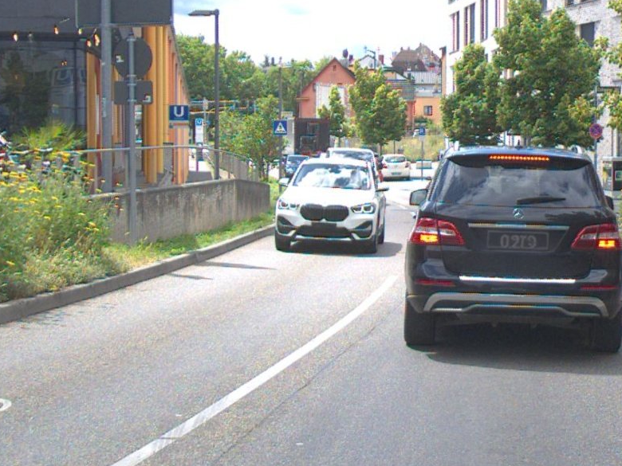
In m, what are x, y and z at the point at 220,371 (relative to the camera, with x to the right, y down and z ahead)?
(-0.68, 1.00, 10.01)

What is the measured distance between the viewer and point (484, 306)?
1018 centimetres

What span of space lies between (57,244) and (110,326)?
3842 millimetres

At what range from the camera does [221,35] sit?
2878 cm

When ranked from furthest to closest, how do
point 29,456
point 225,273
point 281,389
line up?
point 225,273 > point 281,389 > point 29,456

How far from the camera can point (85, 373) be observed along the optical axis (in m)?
9.86

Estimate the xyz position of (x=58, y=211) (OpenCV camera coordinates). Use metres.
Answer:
(-3.02, -0.26, 16.06)

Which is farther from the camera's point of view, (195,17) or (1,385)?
(195,17)

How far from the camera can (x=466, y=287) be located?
33.5 ft

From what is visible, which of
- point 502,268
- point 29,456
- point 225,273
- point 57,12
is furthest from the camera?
point 57,12

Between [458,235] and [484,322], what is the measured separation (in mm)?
736

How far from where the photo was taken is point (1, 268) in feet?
44.4

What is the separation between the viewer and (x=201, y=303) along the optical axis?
1455cm

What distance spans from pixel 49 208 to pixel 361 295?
12.8 ft

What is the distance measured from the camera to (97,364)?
1027cm

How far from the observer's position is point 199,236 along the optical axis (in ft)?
80.3

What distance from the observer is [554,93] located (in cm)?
4095

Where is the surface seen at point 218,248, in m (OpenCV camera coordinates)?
(-1.46, 0.24, 21.06)

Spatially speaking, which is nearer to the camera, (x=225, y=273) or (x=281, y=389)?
(x=281, y=389)

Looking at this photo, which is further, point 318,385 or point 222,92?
point 222,92

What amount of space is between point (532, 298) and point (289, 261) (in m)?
10.7

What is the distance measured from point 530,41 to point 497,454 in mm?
32405

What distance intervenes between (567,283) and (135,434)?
3.91 m
